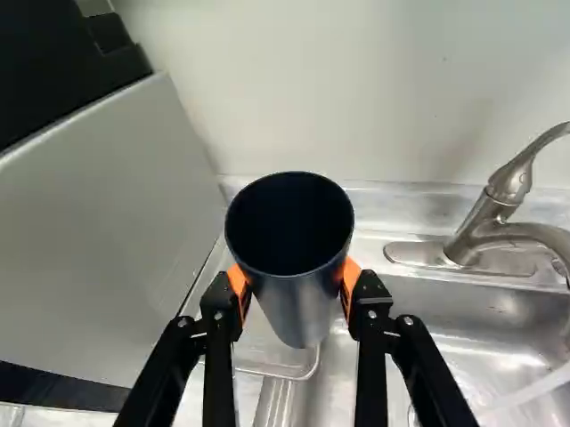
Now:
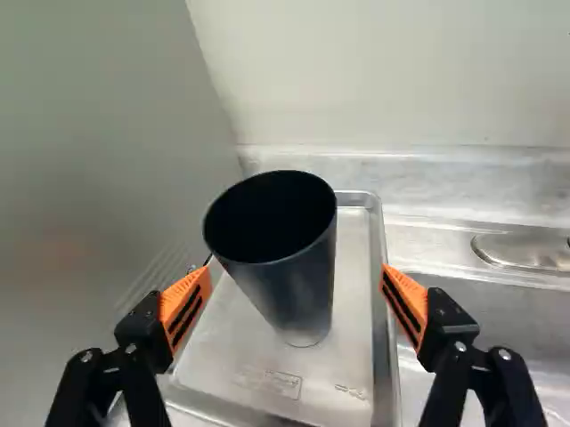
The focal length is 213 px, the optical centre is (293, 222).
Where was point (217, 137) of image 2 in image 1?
[204, 178]
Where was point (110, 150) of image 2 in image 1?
[142, 209]
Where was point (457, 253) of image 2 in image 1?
[372, 255]
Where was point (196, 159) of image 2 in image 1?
[190, 198]
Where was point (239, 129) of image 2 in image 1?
[219, 162]
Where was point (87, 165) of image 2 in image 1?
[131, 222]
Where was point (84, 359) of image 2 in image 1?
on the gripper
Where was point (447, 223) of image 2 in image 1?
[372, 233]
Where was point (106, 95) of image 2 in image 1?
[138, 177]
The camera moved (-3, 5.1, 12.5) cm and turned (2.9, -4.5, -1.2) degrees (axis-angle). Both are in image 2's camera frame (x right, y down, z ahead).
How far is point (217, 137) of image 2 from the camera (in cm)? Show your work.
Same point in image 1: (204, 178)
Lens distortion: small
With the camera's turn undone = (204, 178) rotated by (-2.9, 4.5, 1.2) degrees = (225, 189)
Parallax in y = 189 - 137 = 52 px
Pixels from centre = 189 - 222 = -33 px
Depth = (focal length · move down - pixels from centre · move ahead) / parallax = (213 · 5.1 - (-33) · 12.5) / 52 = (1086.3 - (-412.5)) / 52 = 1498.8 / 52 = 28.8 cm
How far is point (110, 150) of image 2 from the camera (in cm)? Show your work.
Same point in image 1: (142, 209)
Lens distortion: small
With the camera's turn undone = (142, 209) rotated by (-2.9, 4.5, 1.2) degrees = (166, 217)
Parallax in y = 217 - 150 = 67 px
Pixels from centre = 217 - 222 = -5 px
Depth = (focal length · move down - pixels from centre · move ahead) / parallax = (213 · 5.1 - (-5) · 12.5) / 67 = (1086.3 - (-62.5)) / 67 = 1148.8 / 67 = 17.1 cm
